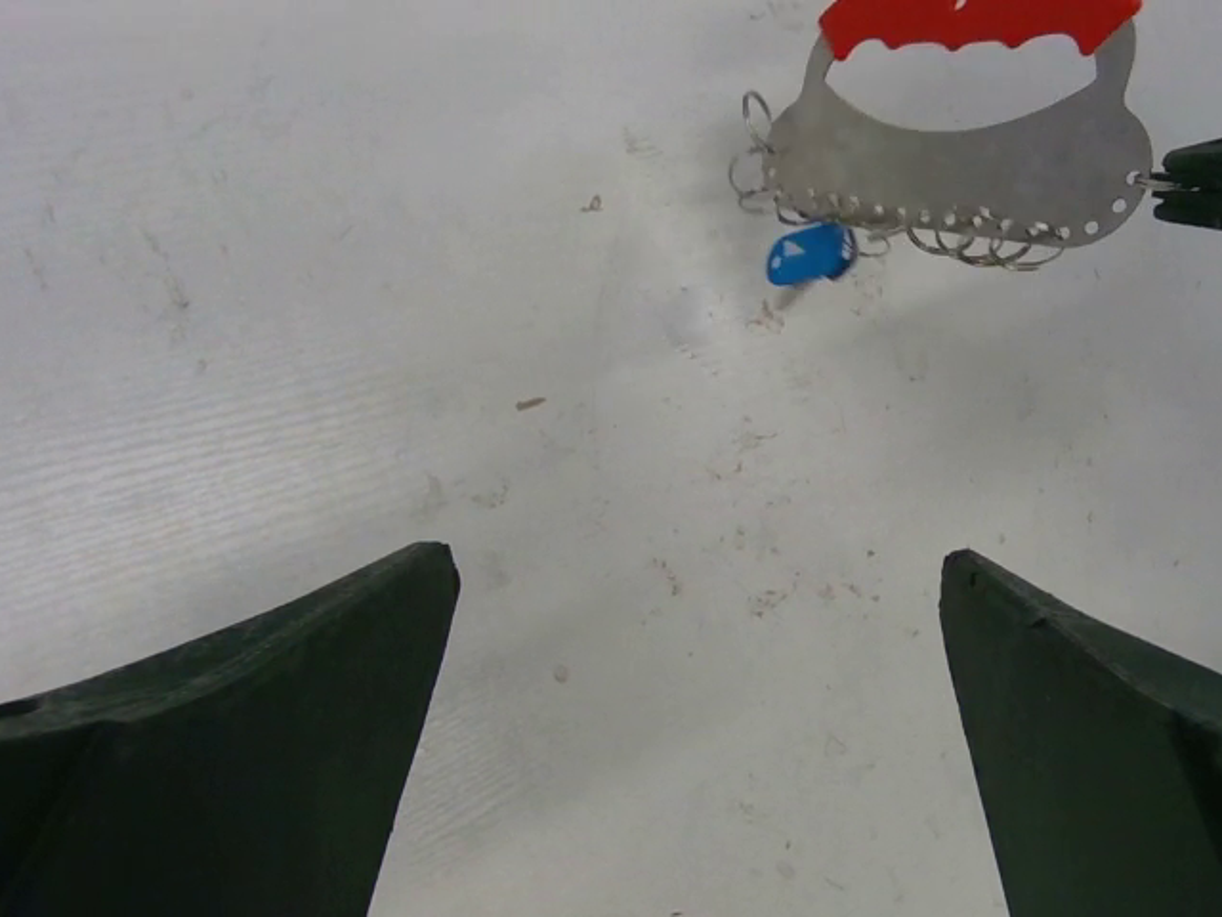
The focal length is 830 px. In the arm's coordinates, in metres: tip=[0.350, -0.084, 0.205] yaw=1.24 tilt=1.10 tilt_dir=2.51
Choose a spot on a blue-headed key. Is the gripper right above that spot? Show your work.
Blue-headed key: pixel (808, 255)
Spot straight below the gripper: (461, 569)
Gap right in the image ≈ 0.142 m
Gap up in the image ≈ 0.145 m
Image right, in the arm's axes = (cos(yaw), sin(yaw)) = (cos(1.24), sin(1.24)) = (0.325, 0.946)
Image up, in the arm's axes = (-sin(yaw), cos(yaw)) = (-0.946, 0.325)
Move = gap right · image right + gap up · image up = 0.142 · (0.325, 0.946) + 0.145 · (-0.946, 0.325) = (-0.091, 0.181) m
Goal = tip + move = (0.350, -0.084) + (-0.091, 0.181) = (0.259, 0.097) m
Distance to move = √((-0.091)² + 0.181²) = 0.203 m
Lined up (within 0.02 m)? 0.203 ≥ 0.02, so no
